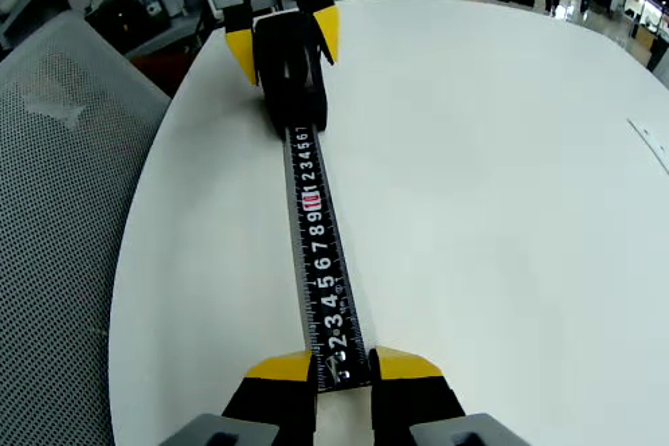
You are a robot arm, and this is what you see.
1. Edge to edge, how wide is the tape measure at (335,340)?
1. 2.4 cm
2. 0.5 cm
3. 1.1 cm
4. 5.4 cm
1
